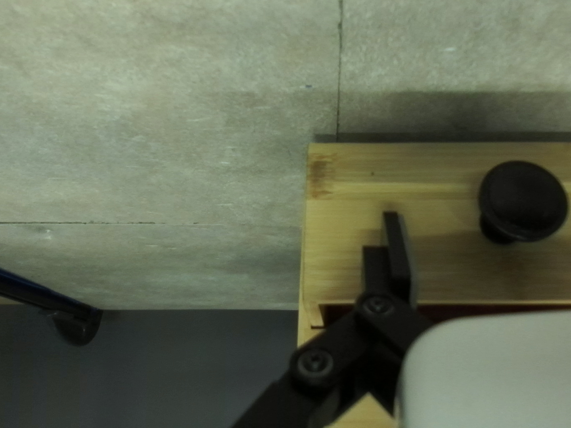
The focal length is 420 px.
Width of the knob at column 526, row 198 please.
about 3.2 centimeters

Distance of the pulled-out drawer at column 437, row 175 from the lens?
about 17.6 centimeters

Report the depth value at the knob at column 526, row 198.
about 15.9 centimeters

